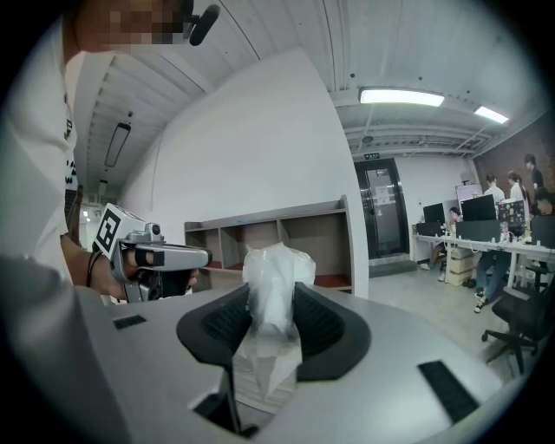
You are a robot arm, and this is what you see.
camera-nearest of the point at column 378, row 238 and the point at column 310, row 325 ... point at column 310, row 325
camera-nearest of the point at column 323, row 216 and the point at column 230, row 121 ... point at column 323, row 216
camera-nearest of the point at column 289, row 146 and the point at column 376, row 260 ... point at column 289, row 146
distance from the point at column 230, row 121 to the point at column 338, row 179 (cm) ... 87
